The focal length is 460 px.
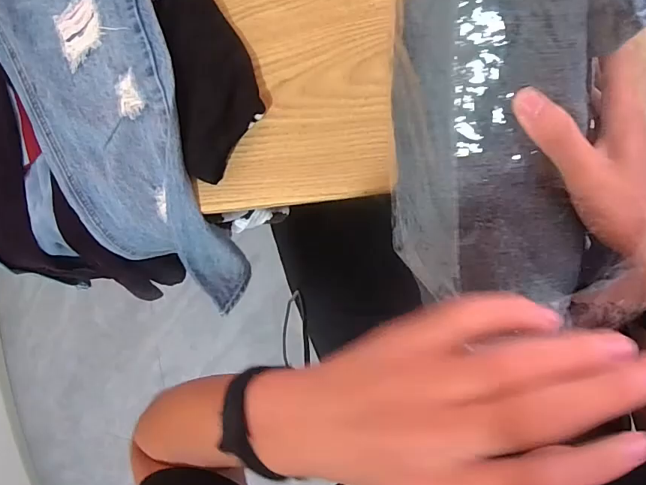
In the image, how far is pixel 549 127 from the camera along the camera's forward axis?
196mm

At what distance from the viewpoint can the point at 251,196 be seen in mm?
431

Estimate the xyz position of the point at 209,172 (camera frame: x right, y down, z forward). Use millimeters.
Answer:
(-110, -62, 429)

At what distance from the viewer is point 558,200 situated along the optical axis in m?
0.221

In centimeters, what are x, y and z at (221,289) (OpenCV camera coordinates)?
(-13.0, 6.2, 57.7)

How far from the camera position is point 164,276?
60.3cm

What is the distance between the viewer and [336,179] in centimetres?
40.3

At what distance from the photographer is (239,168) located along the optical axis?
1.425 feet

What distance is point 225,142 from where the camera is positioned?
419 mm

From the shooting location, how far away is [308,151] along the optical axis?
412mm

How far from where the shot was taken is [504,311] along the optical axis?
155 millimetres
